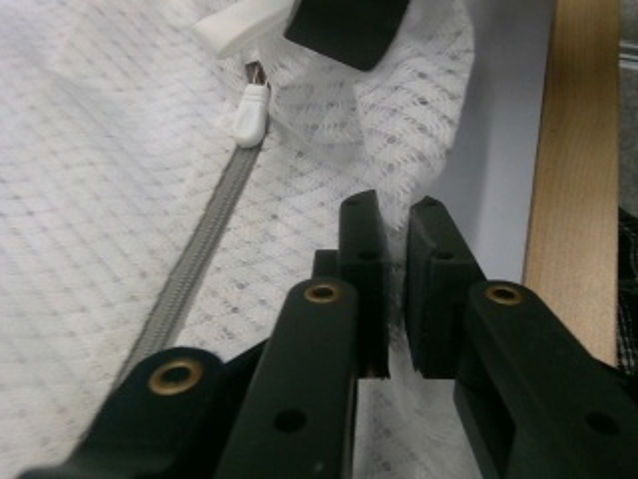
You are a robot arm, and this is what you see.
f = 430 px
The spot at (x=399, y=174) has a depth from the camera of 10 cm.
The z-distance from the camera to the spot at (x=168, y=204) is 14 cm.
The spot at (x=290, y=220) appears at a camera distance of 13 cm.
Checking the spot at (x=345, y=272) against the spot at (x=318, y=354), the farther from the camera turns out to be the spot at (x=345, y=272).
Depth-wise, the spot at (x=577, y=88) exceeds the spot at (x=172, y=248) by 3 cm.
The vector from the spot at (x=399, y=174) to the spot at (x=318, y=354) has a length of 6 cm.
